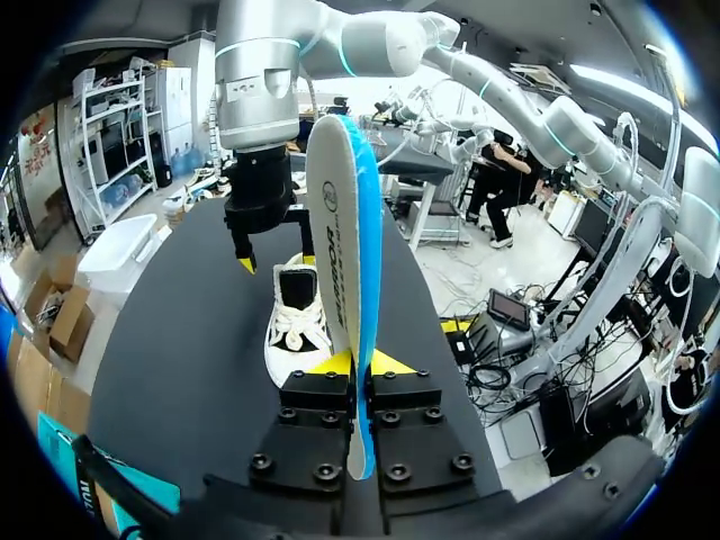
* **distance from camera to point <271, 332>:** 31.2 centimeters
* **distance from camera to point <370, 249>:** 8.5 centimeters
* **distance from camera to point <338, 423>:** 7.0 centimeters
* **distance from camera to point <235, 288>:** 42.5 centimeters
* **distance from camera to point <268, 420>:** 25.5 centimeters
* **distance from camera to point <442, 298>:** 154.0 centimeters
